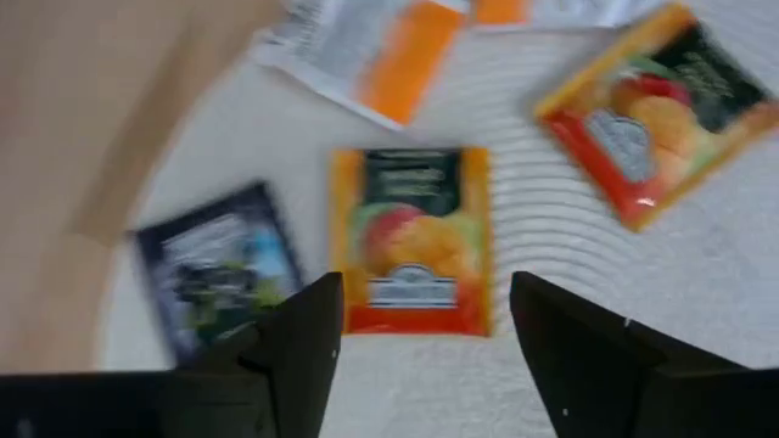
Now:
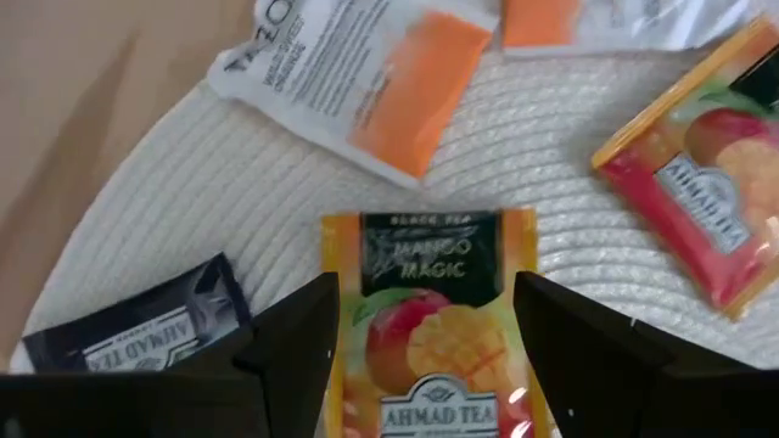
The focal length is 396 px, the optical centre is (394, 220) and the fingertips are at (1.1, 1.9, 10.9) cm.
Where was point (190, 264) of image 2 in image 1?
[240, 185]
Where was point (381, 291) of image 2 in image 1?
[373, 204]
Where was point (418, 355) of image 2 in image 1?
[397, 250]
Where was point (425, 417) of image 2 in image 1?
[401, 293]
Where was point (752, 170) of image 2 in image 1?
[662, 121]
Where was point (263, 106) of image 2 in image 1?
[292, 71]
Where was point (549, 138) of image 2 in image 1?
[505, 95]
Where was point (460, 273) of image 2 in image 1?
[430, 192]
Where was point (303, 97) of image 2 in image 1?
[321, 65]
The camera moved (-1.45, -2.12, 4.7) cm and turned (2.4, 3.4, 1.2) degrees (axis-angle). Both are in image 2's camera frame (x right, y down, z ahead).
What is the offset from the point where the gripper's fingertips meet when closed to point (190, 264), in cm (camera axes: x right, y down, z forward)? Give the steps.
In image 1: (240, 185)
Lens distortion: small
Without the rotation = (240, 185) rotated by (-2.4, -3.4, -1.2) degrees = (212, 205)
Parallax in y = 205 - 264 = -59 px
Pixels from centre = 205 - 220 = -15 px
Depth = (focal length * move down - pixels from centre * move ahead) / parallax = (396 * (-2.12) - (-15) * 4.7) / (-59) = (-839.52 - (-70.5)) / (-59) = -769.02 / (-59) = 13.0 cm
Right of the camera = (x - centre x) * depth / focal length = (190 - 394) * 13.0 / 396 = -6.7 cm
Down from the camera = (y - centre y) * depth / focal length = (264 - 220) * 13.0 / 396 = 1.4 cm
From the fingertips = (right, down, depth) - fingertips = (-6.7, 1.4, 13.0) - (1.1, 1.9, 10.9) = (-7.8, -0.5, 2.1) cm
Between the fingers? no
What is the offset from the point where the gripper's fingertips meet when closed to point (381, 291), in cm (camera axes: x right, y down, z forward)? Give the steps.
In image 1: (373, 204)
Lens distortion: small
Without the rotation = (373, 204) rotated by (-2.4, -3.4, -1.2) degrees = (349, 221)
Parallax in y = 221 - 291 = -70 px
Pixels from centre = 221 - 220 = 1 px
Depth = (focal length * move down - pixels from centre * move ahead) / parallax = (396 * (-2.12) - 1 * 4.7) / (-70) = (-839.52 - 4.7) / (-70) = -844.22 / (-70) = 12.1 cm
Right of the camera = (x - centre x) * depth / focal length = (381 - 394) * 12.1 / 396 = -0.4 cm
Down from the camera = (y - centre y) * depth / focal length = (291 - 220) * 12.1 / 396 = 2.2 cm
From the fingertips = (right, down, depth) - fingertips = (-0.4, 2.2, 12.1) - (1.1, 1.9, 10.9) = (-1.5, 0.3, 1.2) cm
Between the fingers? maybe
